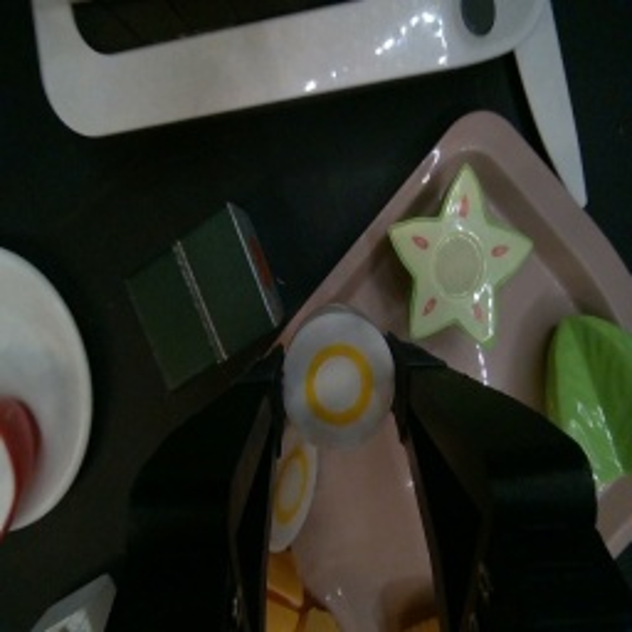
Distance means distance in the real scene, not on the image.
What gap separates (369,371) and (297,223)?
0.068 meters

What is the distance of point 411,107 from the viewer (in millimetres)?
166

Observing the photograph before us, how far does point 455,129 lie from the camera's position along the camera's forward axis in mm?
156

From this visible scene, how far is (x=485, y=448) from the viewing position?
7.8 cm

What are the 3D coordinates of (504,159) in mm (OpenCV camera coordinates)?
(77, -48, 156)

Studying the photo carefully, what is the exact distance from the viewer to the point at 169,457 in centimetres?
7.9

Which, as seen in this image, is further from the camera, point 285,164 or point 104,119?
point 285,164

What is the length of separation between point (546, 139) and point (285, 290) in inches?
4.70

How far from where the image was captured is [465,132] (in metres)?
0.156

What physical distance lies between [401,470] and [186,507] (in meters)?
0.125

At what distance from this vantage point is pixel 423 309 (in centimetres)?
14.2

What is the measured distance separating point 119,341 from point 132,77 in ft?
0.289

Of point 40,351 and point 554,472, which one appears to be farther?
point 40,351

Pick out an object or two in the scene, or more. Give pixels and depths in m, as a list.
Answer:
- green leaf (596, 386): 0.145 m
- green cube (213, 287): 0.139 m
- star fruit slice (457, 255): 0.139 m
- white tray (297, 75): 0.133 m
- pink plate (532, 188): 0.157 m

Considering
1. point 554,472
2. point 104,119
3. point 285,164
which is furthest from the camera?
point 285,164

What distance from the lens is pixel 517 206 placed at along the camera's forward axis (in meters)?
0.161

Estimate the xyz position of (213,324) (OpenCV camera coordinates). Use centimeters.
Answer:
(-3.7, 0.2, 14.0)

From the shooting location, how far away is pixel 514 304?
16.8cm
